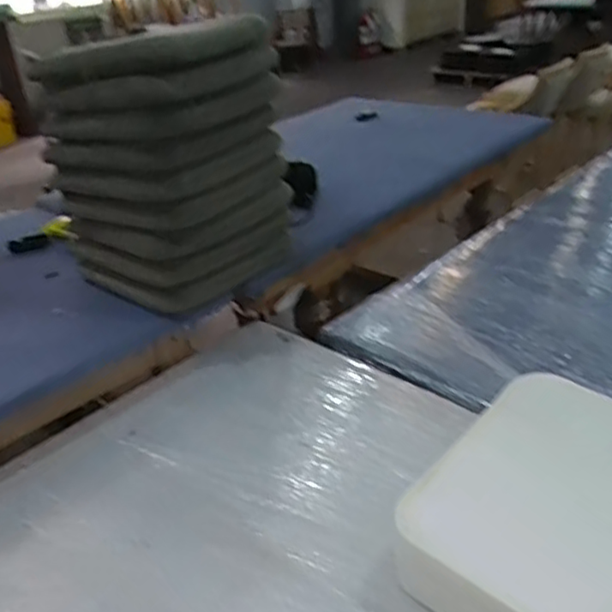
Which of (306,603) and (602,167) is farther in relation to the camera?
(602,167)

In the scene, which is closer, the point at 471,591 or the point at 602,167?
the point at 471,591

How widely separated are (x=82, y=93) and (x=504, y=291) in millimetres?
1104

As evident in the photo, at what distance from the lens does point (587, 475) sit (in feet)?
3.472

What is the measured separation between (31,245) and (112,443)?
29.44 inches

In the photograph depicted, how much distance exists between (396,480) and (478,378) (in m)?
0.348

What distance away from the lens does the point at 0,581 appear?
999mm

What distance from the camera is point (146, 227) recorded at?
58.98 inches

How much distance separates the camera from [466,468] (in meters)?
1.122

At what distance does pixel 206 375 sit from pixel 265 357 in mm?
141

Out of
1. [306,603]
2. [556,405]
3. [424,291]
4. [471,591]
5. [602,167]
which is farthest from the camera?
[602,167]

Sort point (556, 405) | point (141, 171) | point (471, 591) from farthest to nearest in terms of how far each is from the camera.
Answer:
point (141, 171), point (556, 405), point (471, 591)

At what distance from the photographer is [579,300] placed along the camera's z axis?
1.650 m

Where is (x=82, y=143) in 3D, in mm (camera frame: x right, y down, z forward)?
(-480, -349, 1384)

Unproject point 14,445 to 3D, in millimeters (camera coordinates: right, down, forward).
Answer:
(-576, 275, 1271)

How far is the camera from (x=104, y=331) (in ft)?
4.652

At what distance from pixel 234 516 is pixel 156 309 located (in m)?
0.598

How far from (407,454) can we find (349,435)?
0.123 meters

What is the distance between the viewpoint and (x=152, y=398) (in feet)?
4.496

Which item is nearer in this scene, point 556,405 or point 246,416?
point 556,405

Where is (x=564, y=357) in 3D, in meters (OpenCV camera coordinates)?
(0.549, 0.108, 1.392)

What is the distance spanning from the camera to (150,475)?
3.932 feet

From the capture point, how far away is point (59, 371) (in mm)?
1350
